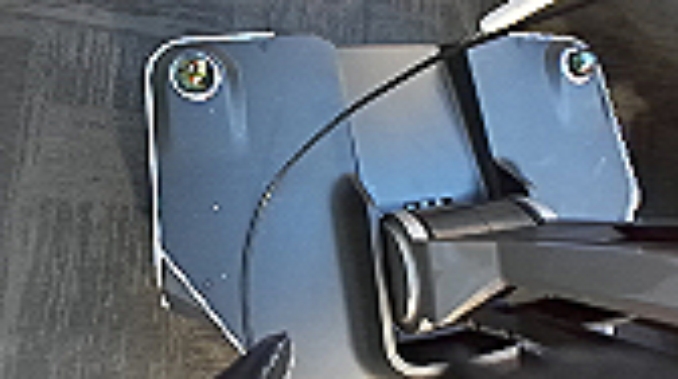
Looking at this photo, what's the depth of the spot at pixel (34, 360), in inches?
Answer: Approximately 23.7 in.
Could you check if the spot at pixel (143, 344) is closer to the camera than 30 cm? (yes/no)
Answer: no
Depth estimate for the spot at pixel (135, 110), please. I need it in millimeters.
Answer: Around 654 mm.
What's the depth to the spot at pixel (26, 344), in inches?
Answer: 23.7 in or so.
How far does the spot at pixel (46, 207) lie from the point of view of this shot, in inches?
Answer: Roughly 24.3 in.
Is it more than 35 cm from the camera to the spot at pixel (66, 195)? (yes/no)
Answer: yes
